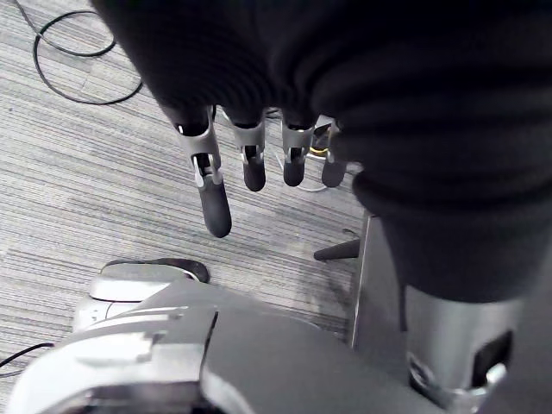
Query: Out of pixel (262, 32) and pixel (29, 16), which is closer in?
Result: Pixel (262, 32) is nearer the lens.
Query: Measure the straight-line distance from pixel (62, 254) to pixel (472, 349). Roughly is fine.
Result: Best guess: 25 in.
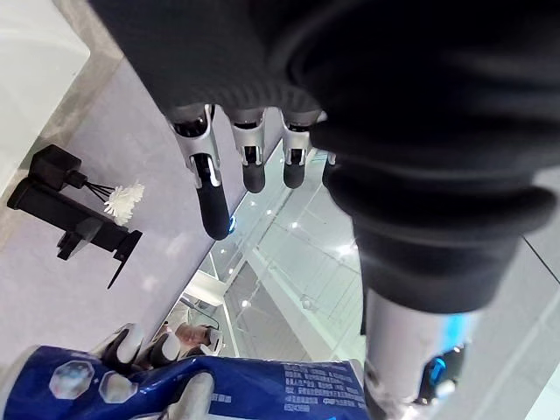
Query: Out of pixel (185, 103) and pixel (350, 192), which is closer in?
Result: Pixel (350, 192) is nearer the lens.
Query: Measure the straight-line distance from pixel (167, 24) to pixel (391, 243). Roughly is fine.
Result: Best guess: 3 in.
